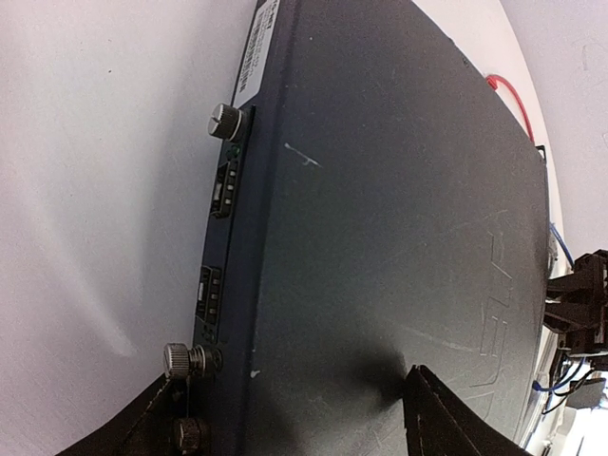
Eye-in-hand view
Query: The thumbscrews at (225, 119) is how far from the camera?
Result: 8.5 centimetres.
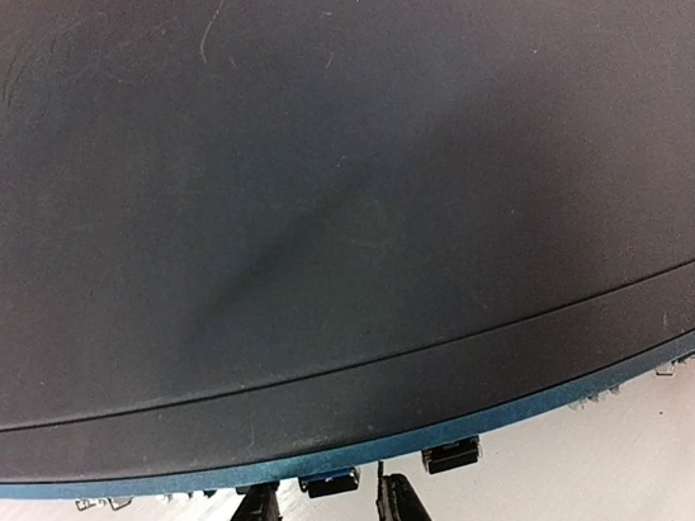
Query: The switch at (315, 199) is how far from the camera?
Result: 9.6 centimetres.
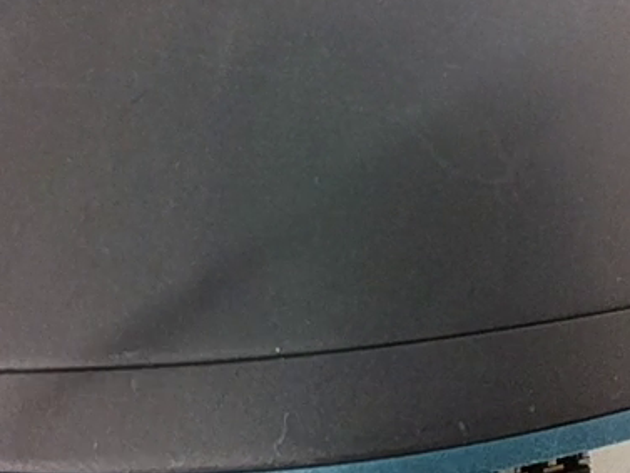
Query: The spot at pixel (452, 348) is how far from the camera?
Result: 7.9 centimetres.
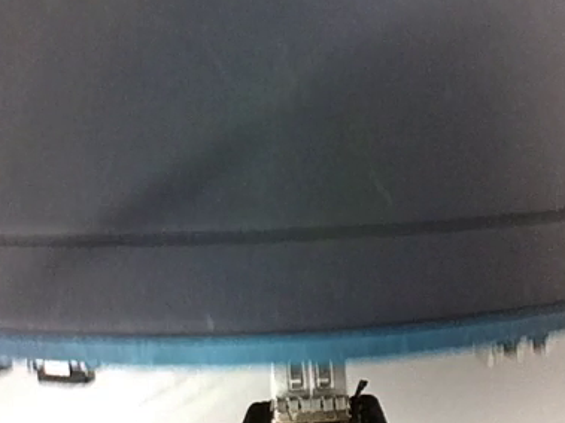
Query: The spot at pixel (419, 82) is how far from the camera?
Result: 8.4 centimetres.
